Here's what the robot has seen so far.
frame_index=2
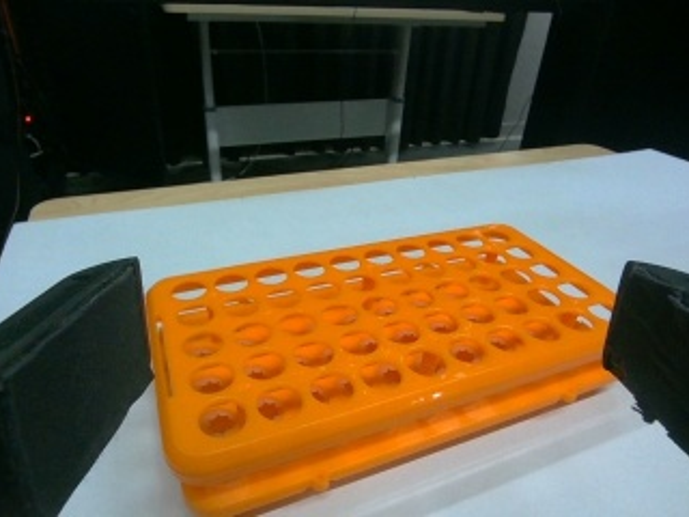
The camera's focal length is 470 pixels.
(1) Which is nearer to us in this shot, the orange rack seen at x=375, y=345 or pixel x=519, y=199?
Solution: Looking at the orange rack seen at x=375, y=345 and pixel x=519, y=199, the camera sits closer to the orange rack seen at x=375, y=345.
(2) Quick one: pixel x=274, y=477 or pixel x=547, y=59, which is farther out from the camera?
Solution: Between pixel x=547, y=59 and pixel x=274, y=477, the greater distance from the camera belongs to pixel x=547, y=59.
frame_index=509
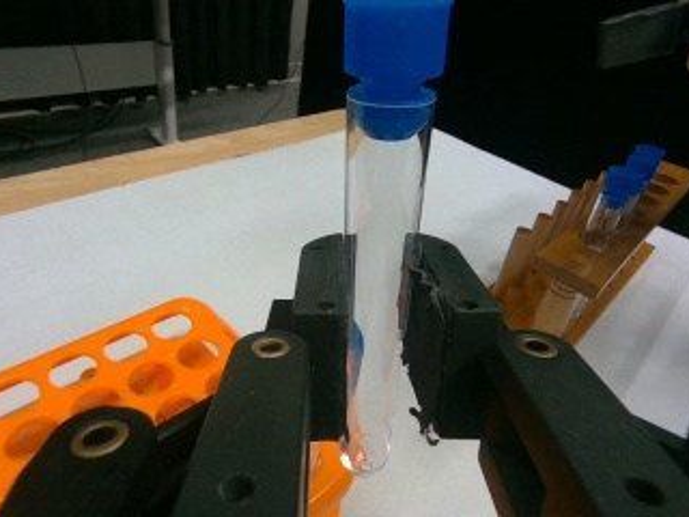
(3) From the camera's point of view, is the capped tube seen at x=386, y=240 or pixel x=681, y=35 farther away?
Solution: Between the capped tube seen at x=386, y=240 and pixel x=681, y=35, the one that lies farther from the camera is pixel x=681, y=35.
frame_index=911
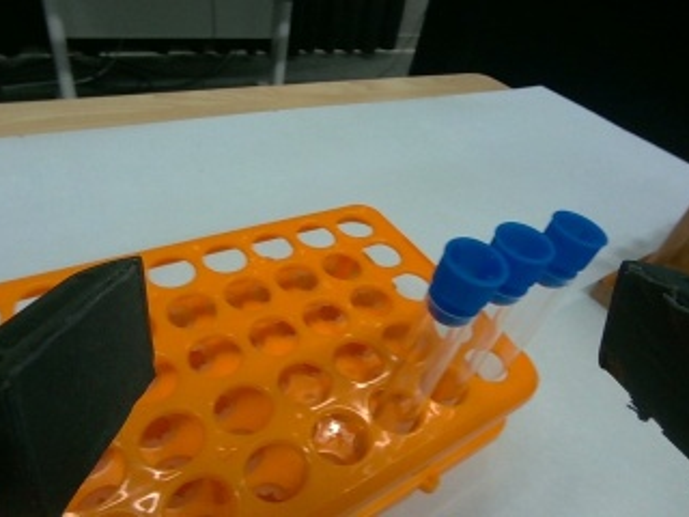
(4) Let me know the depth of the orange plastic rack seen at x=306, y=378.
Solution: The estimated depth of the orange plastic rack seen at x=306, y=378 from the camera is 0.165 m.
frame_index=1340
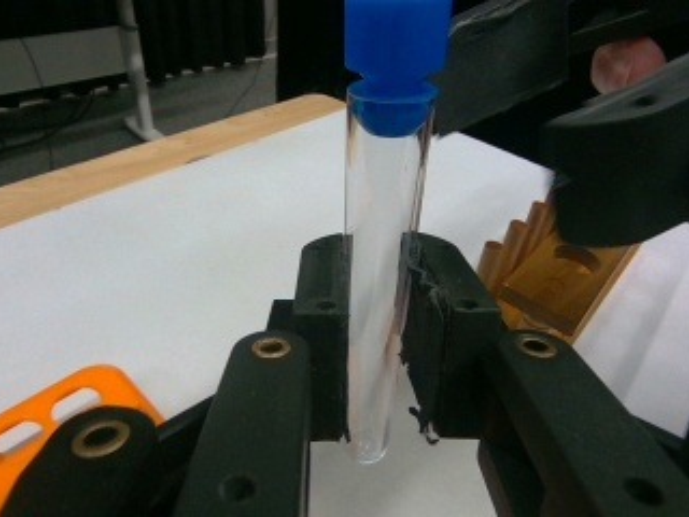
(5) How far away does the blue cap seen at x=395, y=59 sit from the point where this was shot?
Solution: From the lens, the blue cap seen at x=395, y=59 is about 0.059 m away.
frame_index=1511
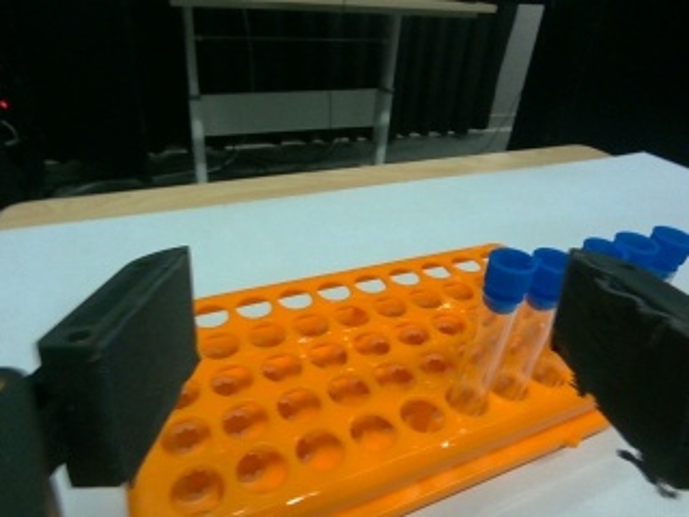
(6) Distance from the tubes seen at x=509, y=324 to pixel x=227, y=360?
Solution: The estimated distance from the tubes seen at x=509, y=324 to pixel x=227, y=360 is 0.121 m.
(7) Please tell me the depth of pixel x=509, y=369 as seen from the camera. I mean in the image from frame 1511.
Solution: The scene depth at pixel x=509, y=369 is 0.200 m.
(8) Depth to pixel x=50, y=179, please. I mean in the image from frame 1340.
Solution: From the lens, pixel x=50, y=179 is about 0.425 m away.
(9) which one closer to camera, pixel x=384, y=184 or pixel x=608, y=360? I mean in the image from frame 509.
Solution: Weighing pixel x=384, y=184 against pixel x=608, y=360 for camera distance, the nearer is pixel x=384, y=184.
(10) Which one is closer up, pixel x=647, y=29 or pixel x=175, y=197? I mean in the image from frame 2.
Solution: Between pixel x=647, y=29 and pixel x=175, y=197, the one closer to the camera is pixel x=175, y=197.
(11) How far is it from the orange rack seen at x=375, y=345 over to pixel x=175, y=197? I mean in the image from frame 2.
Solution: Going straight from the orange rack seen at x=375, y=345 to pixel x=175, y=197 covers 0.357 m.
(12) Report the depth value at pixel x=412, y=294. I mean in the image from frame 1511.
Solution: The depth of pixel x=412, y=294 is 0.265 m.
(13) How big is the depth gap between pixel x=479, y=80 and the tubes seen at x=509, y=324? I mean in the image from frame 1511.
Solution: Compared with the tubes seen at x=509, y=324, pixel x=479, y=80 is farther from the lens by 2.372 m.
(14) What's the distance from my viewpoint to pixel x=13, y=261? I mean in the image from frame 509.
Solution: Pixel x=13, y=261 lies at roughly 0.302 m from the camera.
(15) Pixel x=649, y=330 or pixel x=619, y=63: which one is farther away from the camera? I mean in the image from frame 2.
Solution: Of pixel x=649, y=330 and pixel x=619, y=63, the camera is farther from pixel x=619, y=63.
